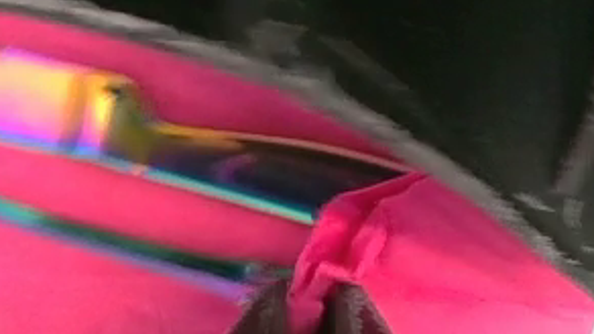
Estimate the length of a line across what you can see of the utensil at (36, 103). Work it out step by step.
Actual size: about 2.0 cm
Opposite edges: (26, 144), (48, 59)
Size in pixels = sqrt((48 - 26)^2 + (144 - 59)^2) = 88 px
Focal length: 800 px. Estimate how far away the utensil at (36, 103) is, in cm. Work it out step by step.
Distance = focal length * actual size / size in pixels = 800 * 2.0 / 88 = 18.2 cm
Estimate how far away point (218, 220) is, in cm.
17.4
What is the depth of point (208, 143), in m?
0.173
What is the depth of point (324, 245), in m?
0.158
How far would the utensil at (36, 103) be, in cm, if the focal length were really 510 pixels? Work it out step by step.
Distance = focal length * actual size / size in pixels = 510 * 2.0 / 88 = 11.6 cm
